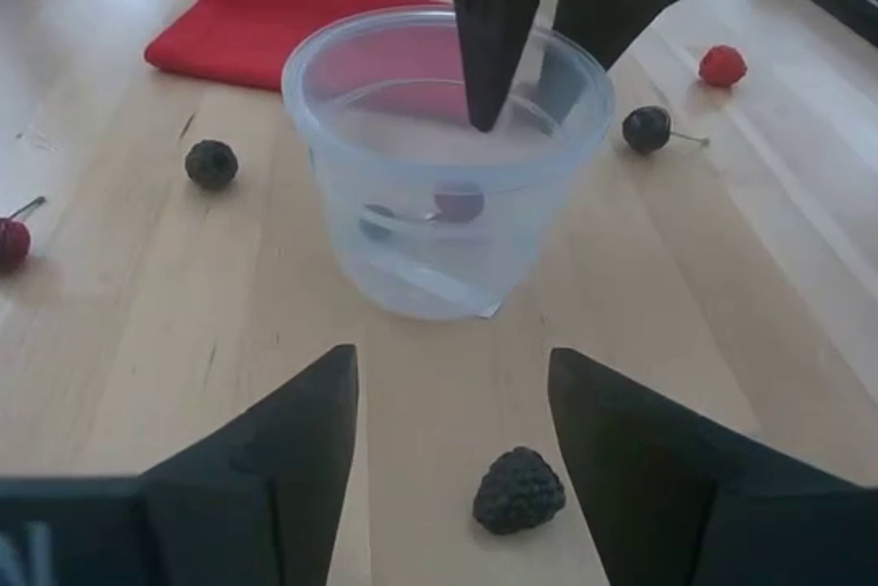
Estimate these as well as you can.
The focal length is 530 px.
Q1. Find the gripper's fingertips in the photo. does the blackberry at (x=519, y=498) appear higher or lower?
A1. lower

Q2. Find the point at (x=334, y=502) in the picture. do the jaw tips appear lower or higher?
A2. higher

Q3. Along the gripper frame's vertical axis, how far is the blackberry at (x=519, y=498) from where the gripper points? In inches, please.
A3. 2.3 in down

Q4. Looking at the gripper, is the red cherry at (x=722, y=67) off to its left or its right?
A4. right

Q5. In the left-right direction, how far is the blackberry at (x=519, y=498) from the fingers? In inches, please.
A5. 0.9 in to the right

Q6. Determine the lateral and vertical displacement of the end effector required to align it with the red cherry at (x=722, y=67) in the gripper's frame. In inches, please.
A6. 7.6 in to the right / 2.9 in up

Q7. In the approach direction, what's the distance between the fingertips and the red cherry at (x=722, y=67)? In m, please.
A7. around 0.276 m

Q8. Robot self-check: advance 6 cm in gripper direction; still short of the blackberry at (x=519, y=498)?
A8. no

